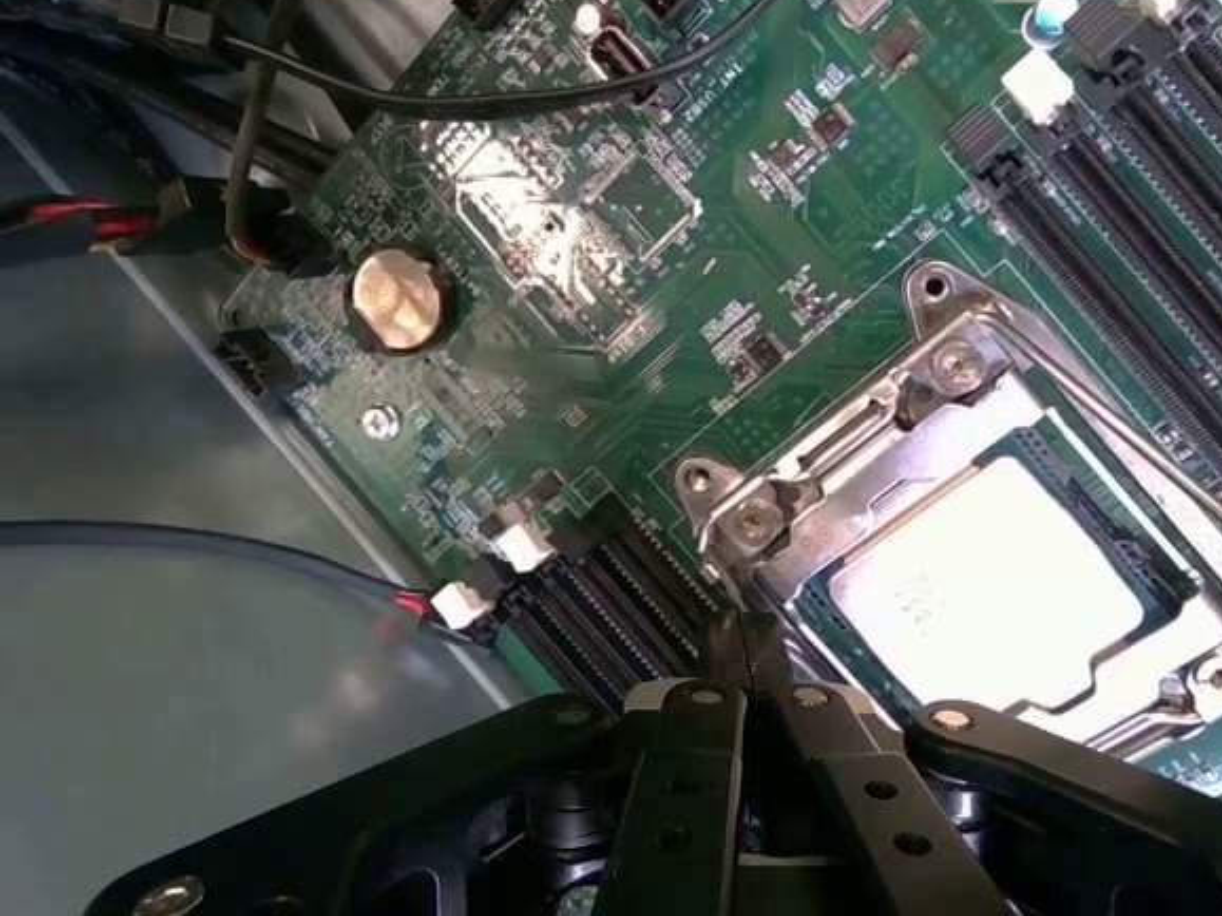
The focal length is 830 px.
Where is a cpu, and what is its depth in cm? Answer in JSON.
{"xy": [993, 579], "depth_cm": 14.6}
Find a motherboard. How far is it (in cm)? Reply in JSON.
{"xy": [636, 220], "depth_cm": 15.6}
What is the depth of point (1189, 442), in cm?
13.7
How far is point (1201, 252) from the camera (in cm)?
13.1
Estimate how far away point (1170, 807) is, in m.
0.08
